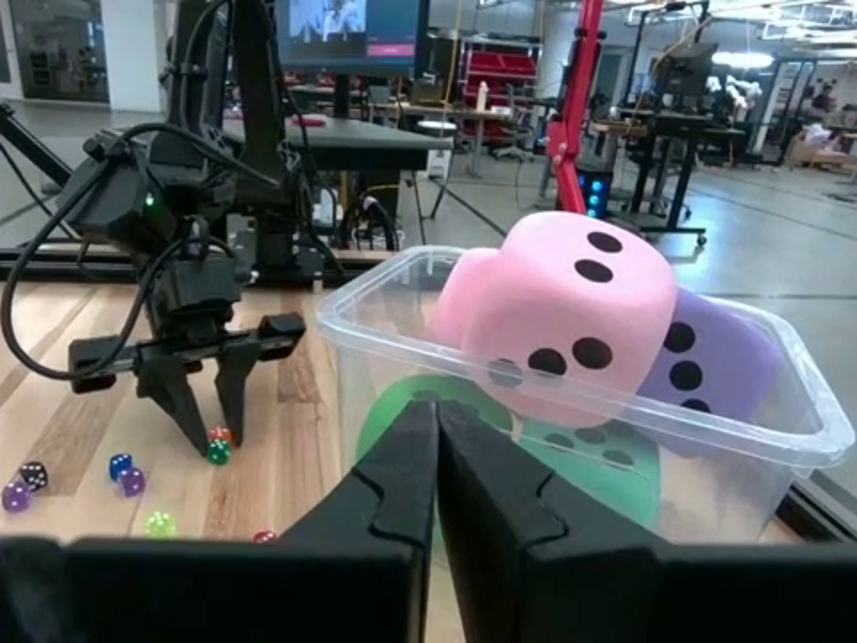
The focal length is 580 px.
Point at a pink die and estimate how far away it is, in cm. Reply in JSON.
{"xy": [559, 302], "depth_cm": 24.9}
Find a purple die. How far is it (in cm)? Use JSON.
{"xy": [713, 372], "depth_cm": 31.3}
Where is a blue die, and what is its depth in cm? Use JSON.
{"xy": [122, 461], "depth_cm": 39.5}
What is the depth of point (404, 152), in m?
1.199
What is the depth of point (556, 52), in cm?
472.6
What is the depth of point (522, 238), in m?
0.268
